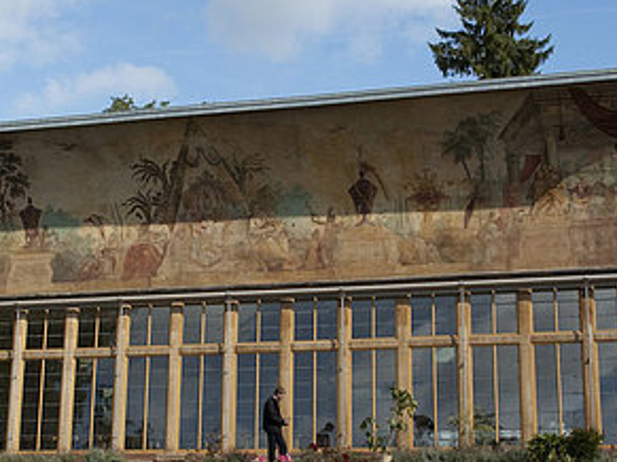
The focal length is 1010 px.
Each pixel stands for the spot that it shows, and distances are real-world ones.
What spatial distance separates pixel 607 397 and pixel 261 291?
309 inches

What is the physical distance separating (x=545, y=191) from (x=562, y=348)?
345cm

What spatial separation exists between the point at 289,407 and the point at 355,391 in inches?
60.5

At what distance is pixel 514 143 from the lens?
22.7 metres

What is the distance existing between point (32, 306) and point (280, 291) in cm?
617

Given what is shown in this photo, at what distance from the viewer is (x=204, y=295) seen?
23.4 metres

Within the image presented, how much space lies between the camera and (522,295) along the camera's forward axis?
22.1 meters

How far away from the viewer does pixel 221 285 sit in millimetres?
23433

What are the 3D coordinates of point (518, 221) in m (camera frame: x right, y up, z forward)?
(4.59, 0.19, 22.45)

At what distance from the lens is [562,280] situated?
21.9 meters

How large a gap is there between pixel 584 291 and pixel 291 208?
6.71m

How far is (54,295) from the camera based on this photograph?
24.1 metres

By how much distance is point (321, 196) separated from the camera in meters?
23.3

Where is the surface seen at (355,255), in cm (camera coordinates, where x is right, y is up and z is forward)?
(105, -56, 2295)

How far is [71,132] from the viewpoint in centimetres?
2420

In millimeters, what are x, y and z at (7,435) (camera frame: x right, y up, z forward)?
(-7184, -4874, 23399)

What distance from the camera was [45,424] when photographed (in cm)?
2340

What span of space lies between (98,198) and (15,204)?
2193 mm
